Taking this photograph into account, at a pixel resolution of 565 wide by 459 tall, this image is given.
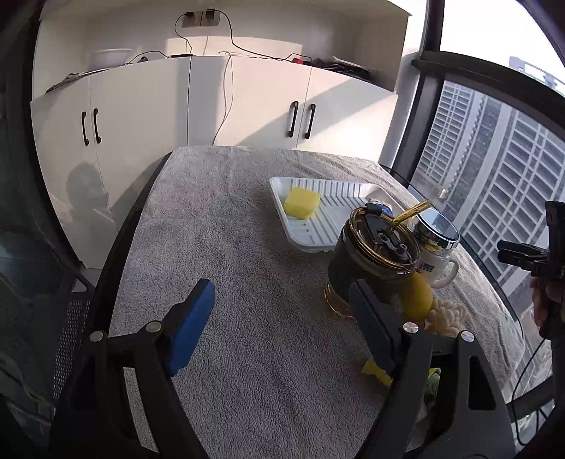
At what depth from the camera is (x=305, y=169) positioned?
55.8 cm

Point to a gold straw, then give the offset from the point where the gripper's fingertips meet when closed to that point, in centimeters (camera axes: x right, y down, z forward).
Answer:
(410,214), offset (12.2, -4.5, 4.8)

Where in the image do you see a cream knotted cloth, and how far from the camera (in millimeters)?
(446, 316), 168 millimeters

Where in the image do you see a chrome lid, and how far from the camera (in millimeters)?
(435, 243), 200 millimeters

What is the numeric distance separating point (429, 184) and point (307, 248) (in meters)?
0.883

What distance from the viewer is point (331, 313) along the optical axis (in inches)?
9.58

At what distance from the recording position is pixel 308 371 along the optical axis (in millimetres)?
184

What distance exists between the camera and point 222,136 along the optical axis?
67.3 cm

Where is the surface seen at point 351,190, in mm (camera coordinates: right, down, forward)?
(161, -80, 475)

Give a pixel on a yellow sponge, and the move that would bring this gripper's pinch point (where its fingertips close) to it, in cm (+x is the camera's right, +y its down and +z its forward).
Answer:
[302,203], offset (3.8, -7.3, 24.3)

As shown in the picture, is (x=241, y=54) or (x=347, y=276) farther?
(x=241, y=54)

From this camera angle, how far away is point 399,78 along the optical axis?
635 millimetres

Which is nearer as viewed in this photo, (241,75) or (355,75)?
(241,75)

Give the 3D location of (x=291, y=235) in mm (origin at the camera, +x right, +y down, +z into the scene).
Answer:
(14, 13, 292)

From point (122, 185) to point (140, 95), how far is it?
35.7cm

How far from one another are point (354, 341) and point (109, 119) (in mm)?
888

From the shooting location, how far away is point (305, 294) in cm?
26.0

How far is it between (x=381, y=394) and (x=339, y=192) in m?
0.398

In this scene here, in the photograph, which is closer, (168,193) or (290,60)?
(168,193)

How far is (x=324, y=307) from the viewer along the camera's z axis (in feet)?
0.819

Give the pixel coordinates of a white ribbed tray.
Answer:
[279,191]

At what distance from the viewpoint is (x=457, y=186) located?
0.685 metres
